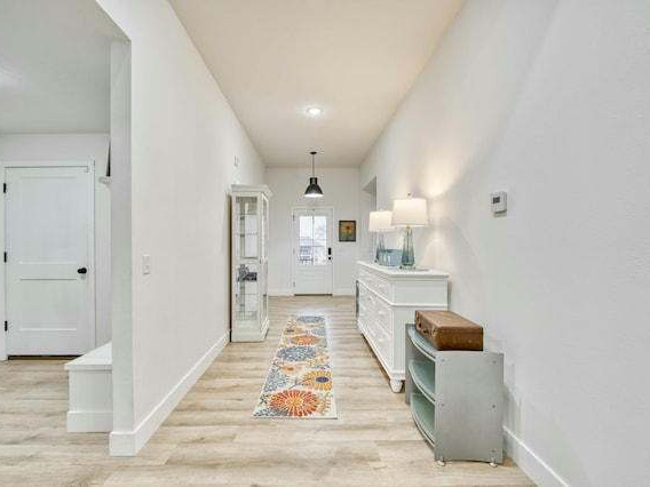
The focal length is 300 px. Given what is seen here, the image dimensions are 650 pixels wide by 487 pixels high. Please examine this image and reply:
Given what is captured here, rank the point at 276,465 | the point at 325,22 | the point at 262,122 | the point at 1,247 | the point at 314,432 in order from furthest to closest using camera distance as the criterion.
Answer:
the point at 262,122, the point at 1,247, the point at 325,22, the point at 314,432, the point at 276,465

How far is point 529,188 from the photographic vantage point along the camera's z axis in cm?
157

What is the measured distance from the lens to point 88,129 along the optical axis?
312cm

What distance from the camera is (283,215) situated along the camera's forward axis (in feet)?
22.8

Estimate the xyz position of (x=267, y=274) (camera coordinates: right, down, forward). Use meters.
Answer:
(-0.85, 0.46, 4.33)

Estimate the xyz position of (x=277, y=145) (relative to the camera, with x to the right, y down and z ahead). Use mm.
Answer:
(-863, -1752, 5343)

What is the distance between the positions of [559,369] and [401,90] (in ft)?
10.2

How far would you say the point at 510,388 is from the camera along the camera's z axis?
5.62 feet

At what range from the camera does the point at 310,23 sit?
7.68ft

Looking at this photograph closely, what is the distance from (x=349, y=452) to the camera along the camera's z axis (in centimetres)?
174

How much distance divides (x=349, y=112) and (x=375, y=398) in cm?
338

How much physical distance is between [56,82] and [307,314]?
4.15 meters

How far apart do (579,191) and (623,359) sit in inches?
25.9

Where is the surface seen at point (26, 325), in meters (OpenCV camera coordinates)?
(-3.28, 0.90, 3.18)

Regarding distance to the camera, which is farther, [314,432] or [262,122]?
[262,122]

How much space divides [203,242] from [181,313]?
771mm

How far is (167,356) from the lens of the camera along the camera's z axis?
2.09 m

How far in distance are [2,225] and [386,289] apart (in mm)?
4111

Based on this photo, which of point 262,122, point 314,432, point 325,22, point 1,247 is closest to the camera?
point 314,432

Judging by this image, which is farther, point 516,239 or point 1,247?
point 1,247

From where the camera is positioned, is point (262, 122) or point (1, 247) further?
point (262, 122)

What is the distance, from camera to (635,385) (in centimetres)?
108

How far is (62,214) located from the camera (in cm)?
320
